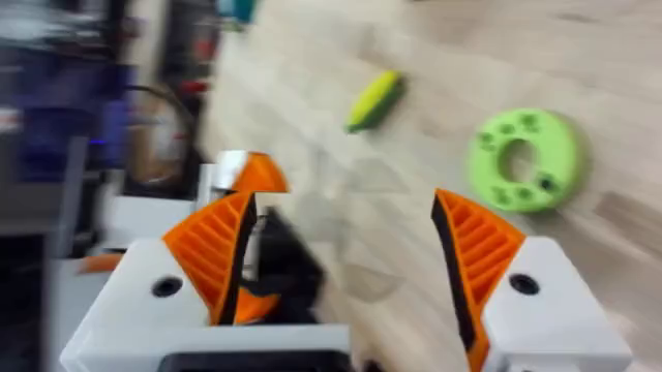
What gripper opening do I need for the yellow-green vegetable? Answer in m.
Answer:
0.04
Figure out the length of the yellow-green vegetable. Answer in m.
Answer:
0.09
Where along the depth axis is the yellow-green vegetable, counting from the camera? Answer in m.
Answer:
0.44
